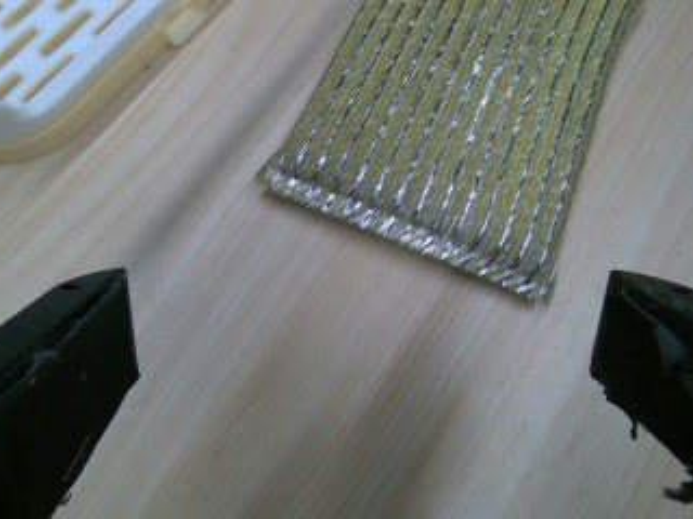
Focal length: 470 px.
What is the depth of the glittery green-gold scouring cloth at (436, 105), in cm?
15.9
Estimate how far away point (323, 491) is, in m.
0.13
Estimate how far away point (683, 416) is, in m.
0.07
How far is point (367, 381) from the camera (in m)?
0.14
